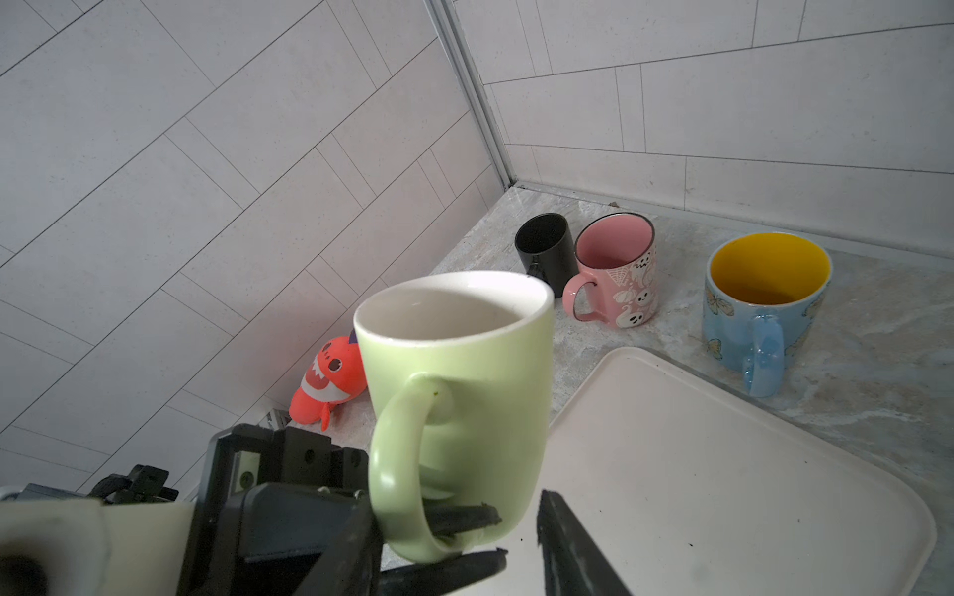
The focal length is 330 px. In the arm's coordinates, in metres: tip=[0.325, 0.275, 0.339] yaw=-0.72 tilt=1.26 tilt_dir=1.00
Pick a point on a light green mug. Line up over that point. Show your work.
Light green mug: pixel (453, 351)
Spot straight below the gripper: (455, 513)
Offset right in the image ~ 0.011 m
Offset up in the image ~ 0.033 m
Image right, in the arm's axes = (cos(yaw), sin(yaw)) = (cos(-0.72), sin(-0.72)) = (0.752, -0.659)
Image up, in the arm's axes = (-sin(yaw), cos(yaw)) = (0.659, 0.752)
Move = offset right * image right + offset up * image up = 0.011 * (0.752, -0.659) + 0.033 * (0.659, 0.752) = (0.030, 0.018) m
New position = tip + move = (0.325, 0.275) + (0.030, 0.018) = (0.355, 0.293) m
Distance to move = sqrt(0.030**2 + 0.018**2) = 0.035 m
Lined up before moving (within 0.02 m)? 0.035 >= 0.02, so no
